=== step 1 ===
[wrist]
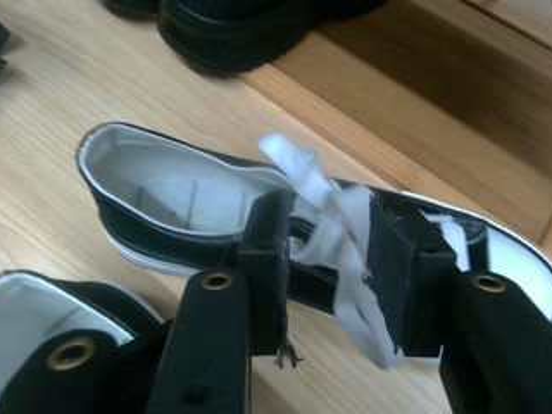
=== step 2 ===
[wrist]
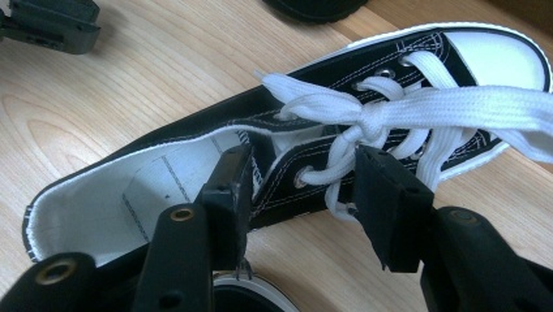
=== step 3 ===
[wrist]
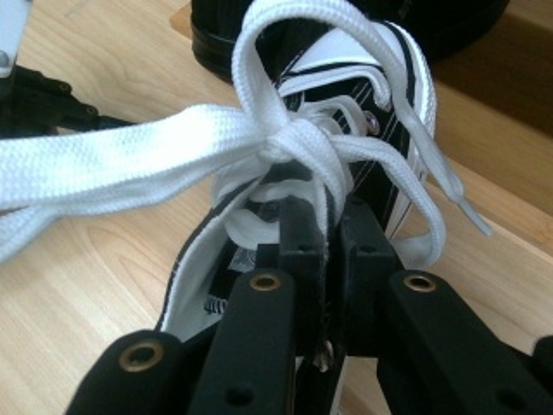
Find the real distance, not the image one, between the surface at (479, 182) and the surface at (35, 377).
Roughly 13.1 inches.
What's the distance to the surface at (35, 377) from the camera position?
Roughly 10.0 inches.
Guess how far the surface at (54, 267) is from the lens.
Roughly 11.1 inches.
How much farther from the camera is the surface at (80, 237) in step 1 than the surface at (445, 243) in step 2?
6.4 inches.
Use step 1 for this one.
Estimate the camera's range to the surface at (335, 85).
Roughly 11.1 inches.
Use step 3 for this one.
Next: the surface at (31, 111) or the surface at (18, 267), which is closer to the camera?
The surface at (31, 111).
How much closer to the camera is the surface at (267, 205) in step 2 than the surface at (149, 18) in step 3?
9.1 inches.
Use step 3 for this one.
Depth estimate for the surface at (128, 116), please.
Roughly 12.8 inches.
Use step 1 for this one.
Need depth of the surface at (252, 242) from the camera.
Roughly 3.1 inches.
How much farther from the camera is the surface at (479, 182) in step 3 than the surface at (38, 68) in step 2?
2.5 inches.
